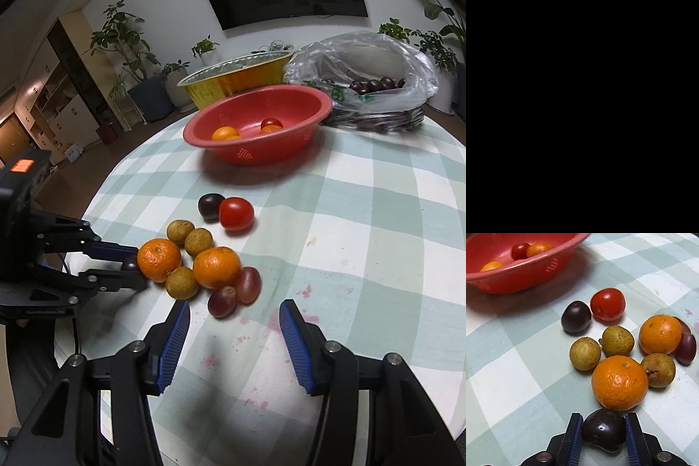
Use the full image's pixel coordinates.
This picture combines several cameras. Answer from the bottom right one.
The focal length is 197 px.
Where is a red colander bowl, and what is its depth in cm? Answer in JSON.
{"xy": [520, 251], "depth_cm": 21.3}
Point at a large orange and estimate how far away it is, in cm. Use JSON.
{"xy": [619, 381], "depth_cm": 12.3}
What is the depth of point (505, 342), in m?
0.170
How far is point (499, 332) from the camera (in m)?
0.175
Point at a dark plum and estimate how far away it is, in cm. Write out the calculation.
Pixel: (604, 430)
Edges: (600, 449), (609, 409)
Size in the image = √((609 - 600)² + (449 - 409)²) = 41 px
True size ≈ 2.5 cm
Depth = focal length × true size / size in the image = 197 × 2.5 / 41 = 12.0 cm
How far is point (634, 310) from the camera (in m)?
0.195
